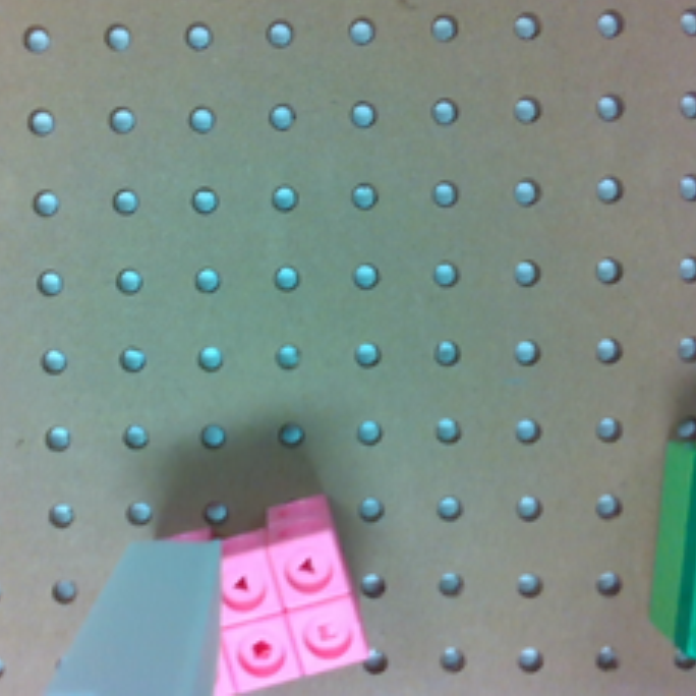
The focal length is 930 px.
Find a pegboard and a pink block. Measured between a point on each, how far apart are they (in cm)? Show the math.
Pegboard: pixel (151, 245), depth ≈ 29.7 cm
Pink block: pixel (261, 651), depth ≈ 27.6 cm
Gap across the image ≈ 12.6 cm
Depth gap = 29.7 − 27.6 = 2.1 cm
Distance = √(gap across the image² + depth gap²) = √(12.6² + 2.1²) = 12.8 cm
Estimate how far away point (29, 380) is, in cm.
30.2
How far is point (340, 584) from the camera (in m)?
0.265
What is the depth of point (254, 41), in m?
0.291
